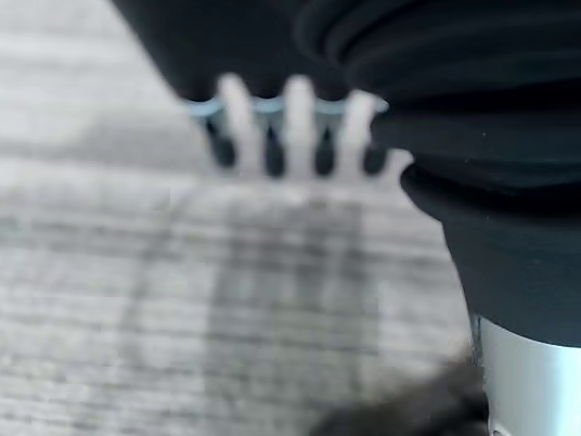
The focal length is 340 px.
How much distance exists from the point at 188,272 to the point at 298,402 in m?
0.111

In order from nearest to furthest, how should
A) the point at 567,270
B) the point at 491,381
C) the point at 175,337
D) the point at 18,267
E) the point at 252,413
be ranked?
the point at 567,270 < the point at 491,381 < the point at 252,413 < the point at 175,337 < the point at 18,267

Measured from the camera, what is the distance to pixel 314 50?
0.077 m

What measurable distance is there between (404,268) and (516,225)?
0.559 ft

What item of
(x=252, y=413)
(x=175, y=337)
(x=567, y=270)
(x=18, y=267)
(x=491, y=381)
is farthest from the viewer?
(x=18, y=267)

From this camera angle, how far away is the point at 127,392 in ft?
0.686

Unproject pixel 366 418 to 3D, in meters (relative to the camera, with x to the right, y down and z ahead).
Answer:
(0.044, 0.116, 0.190)

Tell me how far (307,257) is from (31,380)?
0.608ft

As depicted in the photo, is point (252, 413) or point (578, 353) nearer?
point (578, 353)

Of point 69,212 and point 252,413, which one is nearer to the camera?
point 252,413

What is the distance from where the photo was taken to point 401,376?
0.197 m

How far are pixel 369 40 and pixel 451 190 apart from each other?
3.5 cm

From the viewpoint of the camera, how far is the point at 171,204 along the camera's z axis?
0.862ft

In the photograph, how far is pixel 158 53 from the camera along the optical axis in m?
0.106

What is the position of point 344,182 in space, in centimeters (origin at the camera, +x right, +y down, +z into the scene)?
(4.2, -2.7, 25.9)

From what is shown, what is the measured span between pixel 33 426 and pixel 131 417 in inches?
2.30

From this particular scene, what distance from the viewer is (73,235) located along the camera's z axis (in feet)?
0.847

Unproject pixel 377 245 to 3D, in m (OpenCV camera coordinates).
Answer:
(0.062, 0.020, 0.234)

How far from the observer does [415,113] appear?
0.220 ft

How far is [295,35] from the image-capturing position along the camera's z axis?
0.253 ft

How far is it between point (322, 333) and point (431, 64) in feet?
0.600

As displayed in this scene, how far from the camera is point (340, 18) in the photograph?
0.065 metres

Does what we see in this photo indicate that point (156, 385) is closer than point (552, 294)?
No
